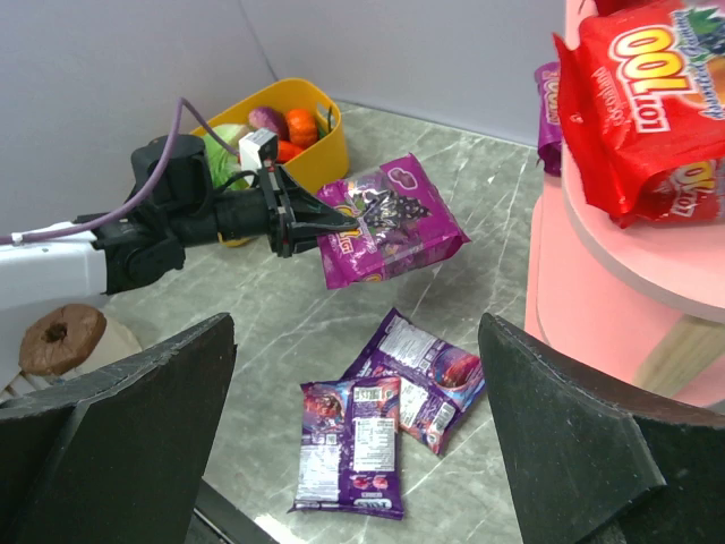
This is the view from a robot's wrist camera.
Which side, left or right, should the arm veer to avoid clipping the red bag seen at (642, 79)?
left
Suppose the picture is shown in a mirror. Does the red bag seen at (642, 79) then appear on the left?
yes
